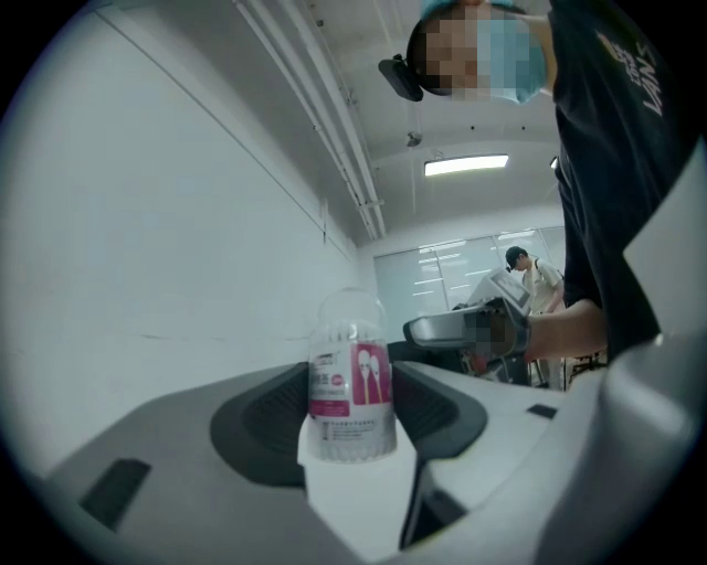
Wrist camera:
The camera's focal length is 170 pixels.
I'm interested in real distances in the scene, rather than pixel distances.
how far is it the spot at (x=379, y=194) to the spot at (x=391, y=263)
3.8 feet
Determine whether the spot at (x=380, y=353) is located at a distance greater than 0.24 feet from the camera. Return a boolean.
True
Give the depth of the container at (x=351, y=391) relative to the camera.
0.3 feet
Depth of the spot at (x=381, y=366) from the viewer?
0.3 feet
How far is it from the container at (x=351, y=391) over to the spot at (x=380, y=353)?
0.1 feet
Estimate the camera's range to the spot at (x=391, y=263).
9.3 feet
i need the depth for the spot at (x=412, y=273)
8.8 feet
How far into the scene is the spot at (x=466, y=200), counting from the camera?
8.8 feet
